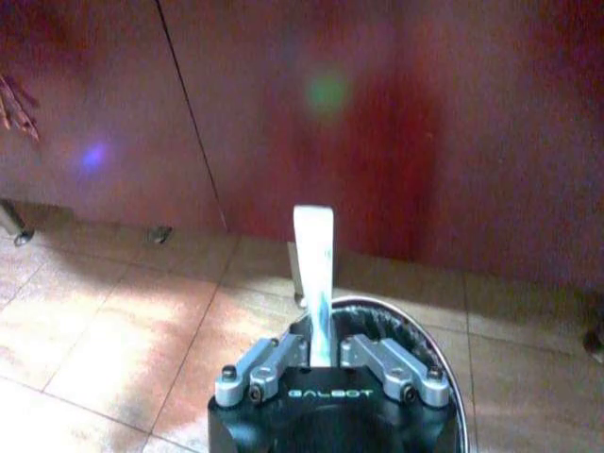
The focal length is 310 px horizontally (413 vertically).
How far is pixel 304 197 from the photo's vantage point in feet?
1.77
